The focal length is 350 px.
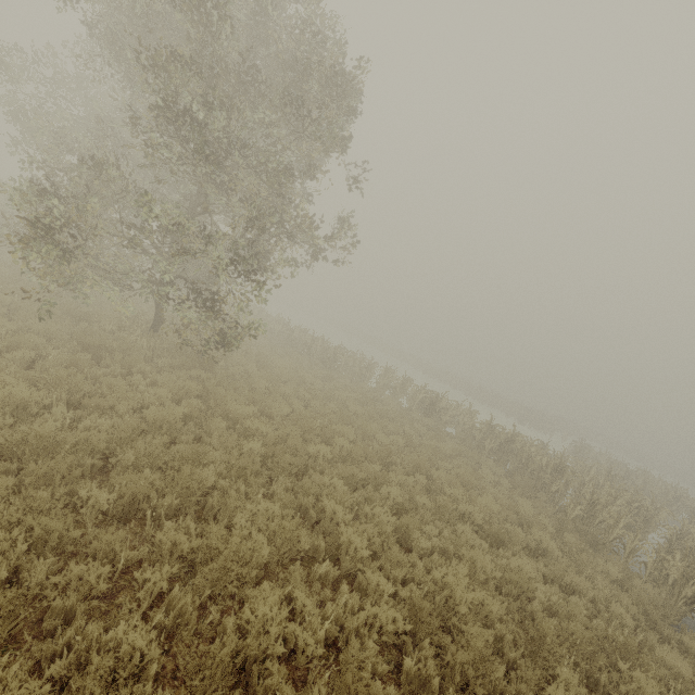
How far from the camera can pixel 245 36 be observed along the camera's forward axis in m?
9.86

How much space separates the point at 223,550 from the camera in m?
4.32

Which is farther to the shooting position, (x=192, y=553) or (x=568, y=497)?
(x=568, y=497)

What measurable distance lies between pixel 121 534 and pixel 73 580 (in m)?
0.71

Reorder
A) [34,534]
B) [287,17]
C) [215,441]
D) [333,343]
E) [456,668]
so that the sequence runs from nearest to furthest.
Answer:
[34,534]
[456,668]
[215,441]
[287,17]
[333,343]

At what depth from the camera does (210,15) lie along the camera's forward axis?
7.89 meters

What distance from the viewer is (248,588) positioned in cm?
441

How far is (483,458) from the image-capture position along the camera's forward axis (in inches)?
563

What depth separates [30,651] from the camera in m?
3.10

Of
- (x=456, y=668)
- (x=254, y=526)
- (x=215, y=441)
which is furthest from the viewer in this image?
(x=215, y=441)

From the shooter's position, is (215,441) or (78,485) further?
(215,441)

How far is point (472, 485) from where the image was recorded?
10.7 meters

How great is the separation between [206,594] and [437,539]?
15.6 feet

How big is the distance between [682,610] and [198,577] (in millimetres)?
10870

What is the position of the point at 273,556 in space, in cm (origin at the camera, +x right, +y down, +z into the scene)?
(-110, 308, 512)

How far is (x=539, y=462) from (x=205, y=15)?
16710mm

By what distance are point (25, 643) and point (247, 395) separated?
7486 millimetres

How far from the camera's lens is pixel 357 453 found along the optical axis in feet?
30.3

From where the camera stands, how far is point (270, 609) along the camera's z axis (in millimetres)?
4047

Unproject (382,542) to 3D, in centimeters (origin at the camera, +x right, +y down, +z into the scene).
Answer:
(66, 362, 645)

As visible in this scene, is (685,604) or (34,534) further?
(685,604)

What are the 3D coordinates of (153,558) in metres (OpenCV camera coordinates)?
(-2.43, 2.64, 4.35)

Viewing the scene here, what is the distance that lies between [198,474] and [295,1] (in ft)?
43.5
